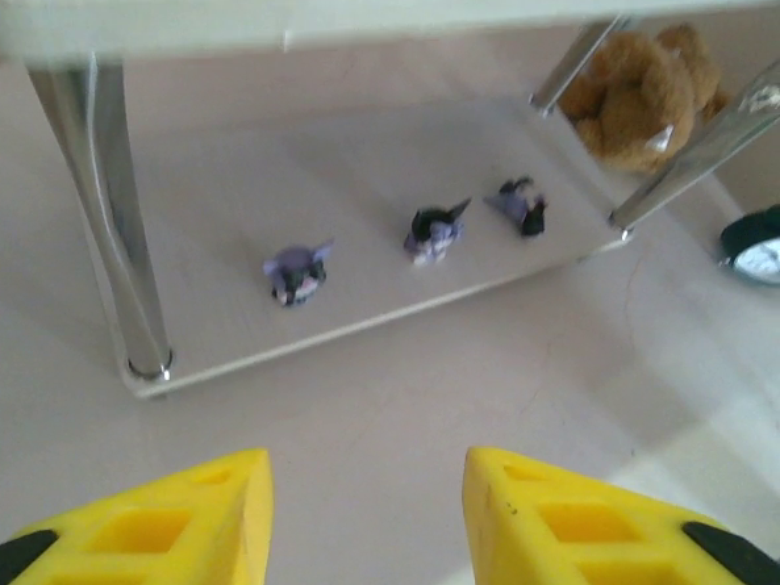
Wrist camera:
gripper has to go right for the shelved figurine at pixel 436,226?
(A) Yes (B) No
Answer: A
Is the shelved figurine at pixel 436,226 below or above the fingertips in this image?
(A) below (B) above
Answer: B
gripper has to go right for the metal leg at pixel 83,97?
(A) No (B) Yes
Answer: A
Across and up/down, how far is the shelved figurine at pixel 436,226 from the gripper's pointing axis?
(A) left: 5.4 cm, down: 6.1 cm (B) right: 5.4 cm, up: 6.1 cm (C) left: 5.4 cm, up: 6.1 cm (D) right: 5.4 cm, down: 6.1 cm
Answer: D
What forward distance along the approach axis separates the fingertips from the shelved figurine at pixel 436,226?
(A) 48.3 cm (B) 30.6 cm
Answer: B
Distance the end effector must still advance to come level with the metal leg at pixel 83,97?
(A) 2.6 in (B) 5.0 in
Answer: A
